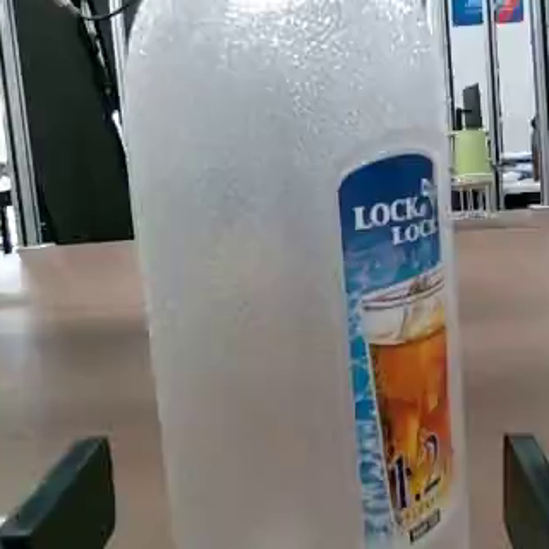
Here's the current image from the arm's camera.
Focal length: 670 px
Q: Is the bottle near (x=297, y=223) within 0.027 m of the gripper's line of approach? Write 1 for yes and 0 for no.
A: 0
